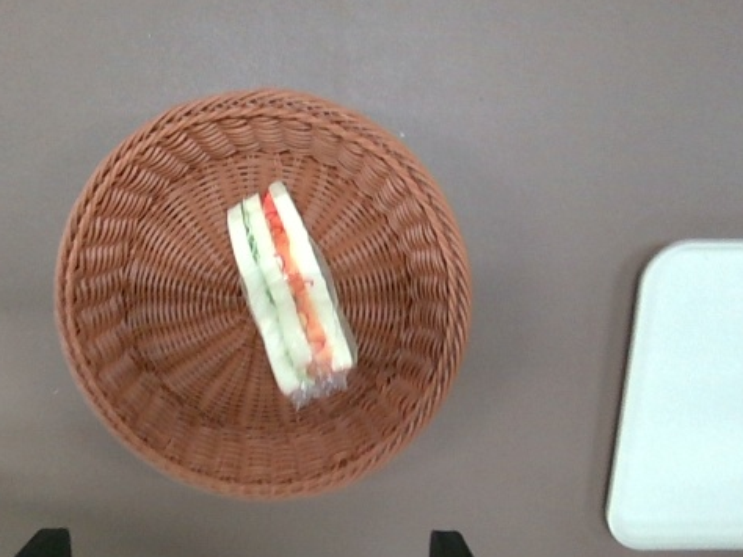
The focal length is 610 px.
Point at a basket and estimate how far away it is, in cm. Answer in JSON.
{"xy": [148, 385], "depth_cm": 48.4}
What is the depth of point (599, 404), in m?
0.503
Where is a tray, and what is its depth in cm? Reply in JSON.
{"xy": [712, 399], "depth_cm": 49.9}
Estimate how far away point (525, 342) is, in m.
0.489
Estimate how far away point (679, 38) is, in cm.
42.8
